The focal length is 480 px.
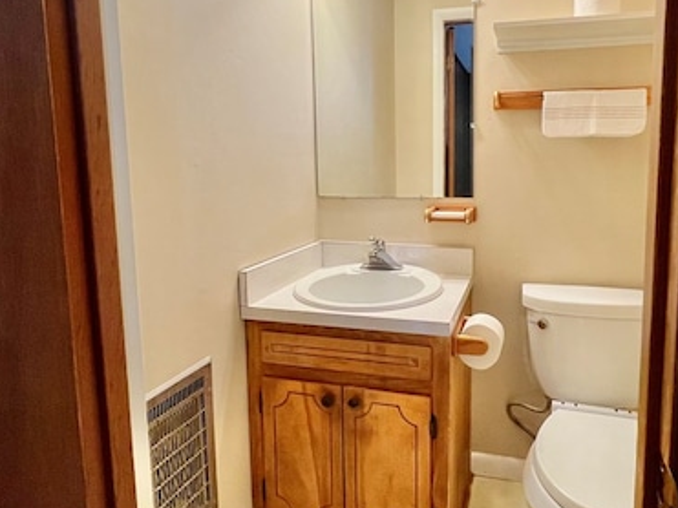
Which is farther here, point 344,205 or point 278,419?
point 344,205

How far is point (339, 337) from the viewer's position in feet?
5.03

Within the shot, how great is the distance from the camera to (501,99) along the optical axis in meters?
1.67

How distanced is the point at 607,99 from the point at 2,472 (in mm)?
1711

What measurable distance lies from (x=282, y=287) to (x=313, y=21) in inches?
42.4

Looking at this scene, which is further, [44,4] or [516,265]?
[516,265]

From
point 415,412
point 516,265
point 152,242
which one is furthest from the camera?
point 516,265

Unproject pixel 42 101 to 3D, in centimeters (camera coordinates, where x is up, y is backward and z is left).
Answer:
(15, -49, 27)

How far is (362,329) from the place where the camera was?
1.50 m

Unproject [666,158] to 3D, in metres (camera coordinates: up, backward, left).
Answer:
(0.10, -0.44, -0.33)

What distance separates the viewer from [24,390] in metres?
0.55

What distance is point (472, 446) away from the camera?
6.65ft

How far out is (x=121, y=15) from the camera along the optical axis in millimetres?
1114

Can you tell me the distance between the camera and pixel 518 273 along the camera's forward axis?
180 centimetres

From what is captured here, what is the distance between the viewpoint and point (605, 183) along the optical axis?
1.62 metres

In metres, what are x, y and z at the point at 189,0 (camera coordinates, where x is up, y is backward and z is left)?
(0.67, -1.29, 0.38)

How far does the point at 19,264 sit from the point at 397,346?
1109 millimetres

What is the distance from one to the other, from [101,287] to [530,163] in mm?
1552

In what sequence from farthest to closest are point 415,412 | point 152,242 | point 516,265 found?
point 516,265 > point 415,412 > point 152,242

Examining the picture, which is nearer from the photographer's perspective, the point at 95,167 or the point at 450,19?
the point at 95,167

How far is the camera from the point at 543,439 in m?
1.37

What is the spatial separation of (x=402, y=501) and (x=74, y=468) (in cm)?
124

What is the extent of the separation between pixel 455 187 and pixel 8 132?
1.56m
